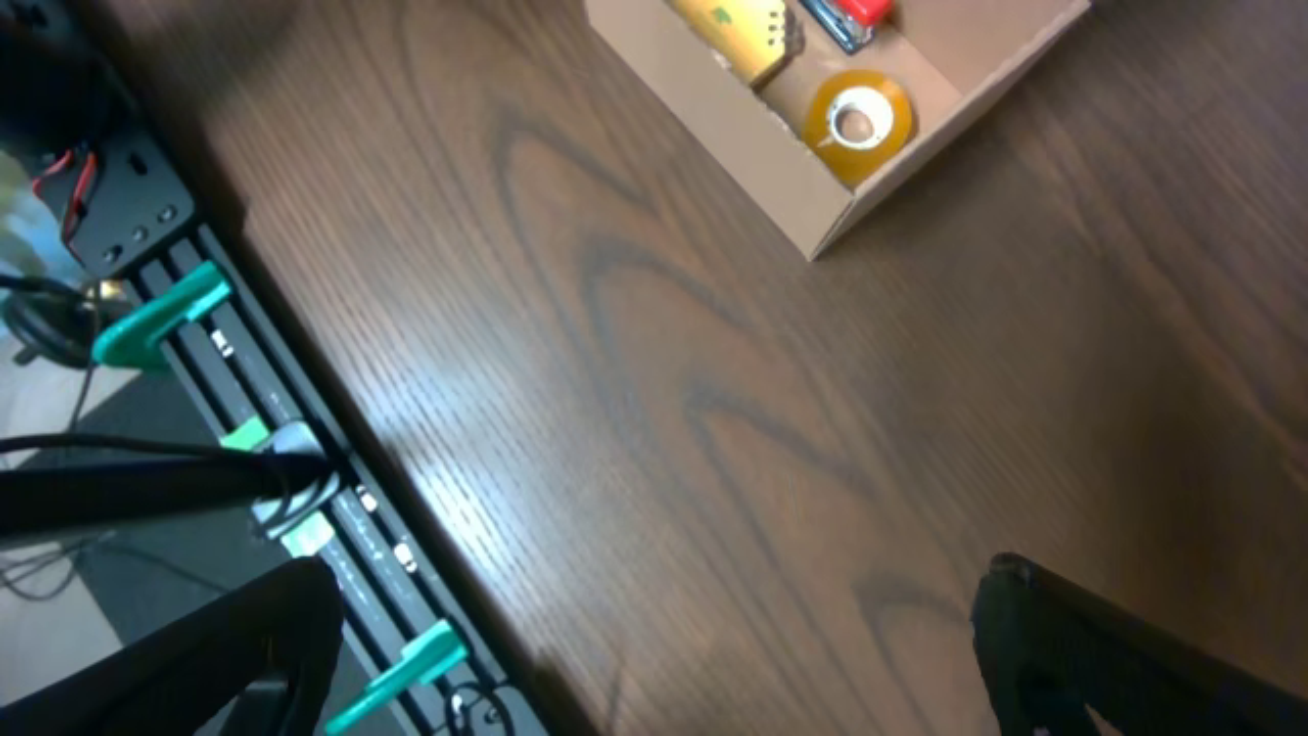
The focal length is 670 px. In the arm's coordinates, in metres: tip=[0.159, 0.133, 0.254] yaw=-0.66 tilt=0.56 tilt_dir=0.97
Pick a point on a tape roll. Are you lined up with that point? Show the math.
Tape roll: at (861, 111)
Where the gripper would land: (669, 494)
Error right in the image ≈ 0.106 m
Error up in the image ≈ 0.210 m
Image right, in the arm's axes = (cos(yaw), sin(yaw)) = (cos(-0.66), sin(-0.66)) = (0.790, -0.613)
Image up, in the arm's axes = (-sin(yaw), cos(yaw)) = (0.613, 0.790)
Move = error right × image right + error up × image up = 0.106 × (0.790, -0.613) + 0.210 × (0.613, 0.790) = (0.212, 0.101) m
New position = tip + move = (0.159, 0.133) + (0.212, 0.101) = (0.371, 0.234) m
Length of the move = √(0.212² + 0.101²) = 0.235 m
Lined up (within 0.02 m)? 0.235 ≥ 0.02, so no
